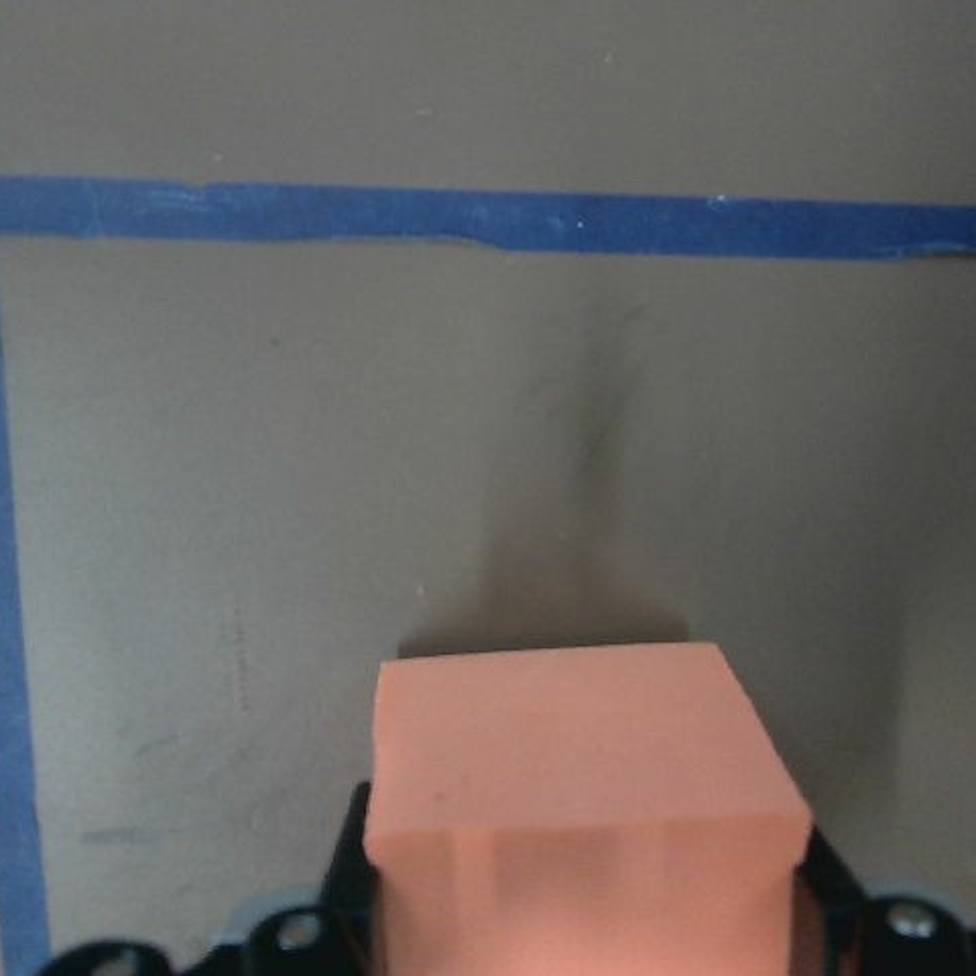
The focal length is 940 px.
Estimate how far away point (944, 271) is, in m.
0.17
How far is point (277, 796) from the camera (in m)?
0.18
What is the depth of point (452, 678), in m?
0.17
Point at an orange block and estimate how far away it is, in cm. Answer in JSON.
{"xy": [586, 812], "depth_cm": 12.8}
